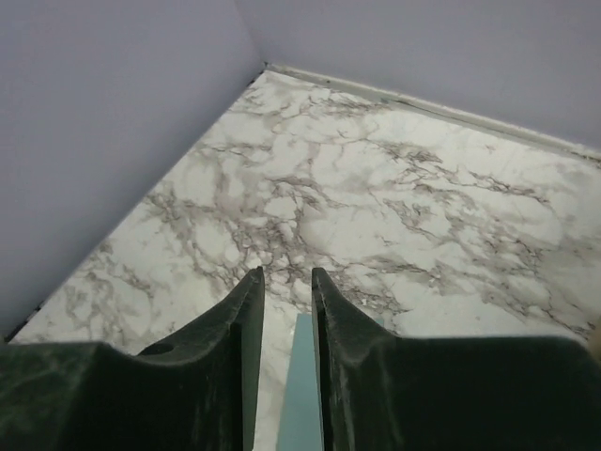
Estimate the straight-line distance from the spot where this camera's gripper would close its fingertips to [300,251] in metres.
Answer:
0.38

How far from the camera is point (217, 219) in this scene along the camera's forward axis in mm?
608

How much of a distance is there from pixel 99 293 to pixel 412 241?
50.8 centimetres

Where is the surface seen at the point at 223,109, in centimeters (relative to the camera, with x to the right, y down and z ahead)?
(-17.4, -25.6, 79.4)

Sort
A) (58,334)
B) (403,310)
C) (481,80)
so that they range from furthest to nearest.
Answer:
(58,334) > (481,80) > (403,310)

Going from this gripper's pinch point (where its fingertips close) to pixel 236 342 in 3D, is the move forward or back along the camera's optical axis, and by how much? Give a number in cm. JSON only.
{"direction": "back", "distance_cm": 6.2}

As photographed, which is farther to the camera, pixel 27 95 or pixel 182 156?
pixel 182 156

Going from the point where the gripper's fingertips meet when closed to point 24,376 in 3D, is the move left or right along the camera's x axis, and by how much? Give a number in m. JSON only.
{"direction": "left", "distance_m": 0.019}

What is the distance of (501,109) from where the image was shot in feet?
1.70

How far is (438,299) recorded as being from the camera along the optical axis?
1.430 ft

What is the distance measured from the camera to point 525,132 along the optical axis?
0.51 meters

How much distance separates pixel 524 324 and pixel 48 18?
73.1cm

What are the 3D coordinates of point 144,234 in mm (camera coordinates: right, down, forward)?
(-280, 11, 645)

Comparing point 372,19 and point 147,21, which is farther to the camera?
point 147,21

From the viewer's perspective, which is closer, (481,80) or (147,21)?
(481,80)

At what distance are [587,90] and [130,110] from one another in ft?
2.23

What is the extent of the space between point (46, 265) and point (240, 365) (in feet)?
2.37

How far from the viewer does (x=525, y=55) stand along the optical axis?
43.9cm

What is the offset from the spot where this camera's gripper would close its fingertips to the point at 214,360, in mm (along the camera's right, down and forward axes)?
(-11, 5, -81)

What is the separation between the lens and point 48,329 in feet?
1.98

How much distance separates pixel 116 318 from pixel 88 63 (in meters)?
0.40

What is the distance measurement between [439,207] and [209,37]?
541 millimetres

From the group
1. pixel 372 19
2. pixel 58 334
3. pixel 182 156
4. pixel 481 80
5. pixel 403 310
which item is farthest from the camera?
pixel 182 156

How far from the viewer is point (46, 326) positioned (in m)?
0.61

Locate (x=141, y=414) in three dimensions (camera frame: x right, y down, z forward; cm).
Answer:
(-2.0, 2.4, 4.6)

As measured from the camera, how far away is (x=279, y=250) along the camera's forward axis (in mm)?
539

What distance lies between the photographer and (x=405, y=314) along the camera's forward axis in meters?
0.44
